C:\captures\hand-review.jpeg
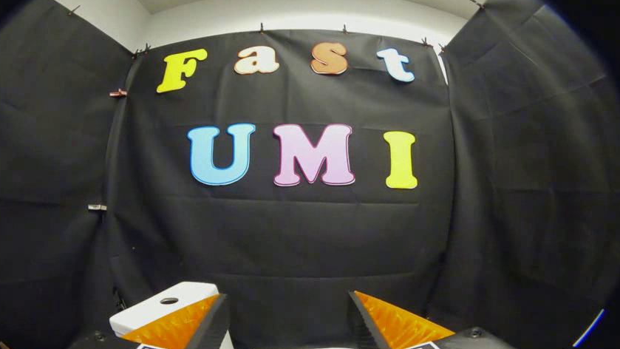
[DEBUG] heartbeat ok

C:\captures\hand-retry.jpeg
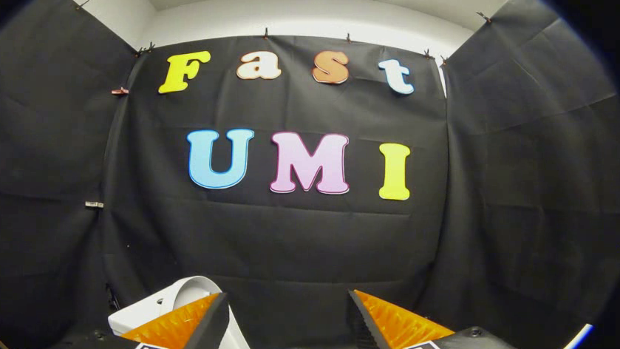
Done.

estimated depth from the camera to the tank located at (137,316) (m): 0.3
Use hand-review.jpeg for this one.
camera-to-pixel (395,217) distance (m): 1.0
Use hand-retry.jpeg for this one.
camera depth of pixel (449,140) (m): 1.2
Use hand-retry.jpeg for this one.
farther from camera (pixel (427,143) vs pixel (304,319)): pixel (427,143)
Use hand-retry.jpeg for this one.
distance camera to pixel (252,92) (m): 1.3
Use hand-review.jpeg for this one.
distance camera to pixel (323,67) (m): 1.3
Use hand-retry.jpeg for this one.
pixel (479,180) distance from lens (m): 1.0
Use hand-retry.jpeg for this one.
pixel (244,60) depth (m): 1.3
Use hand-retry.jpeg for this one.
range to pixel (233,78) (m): 1.3
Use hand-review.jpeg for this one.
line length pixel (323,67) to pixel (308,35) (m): 0.4
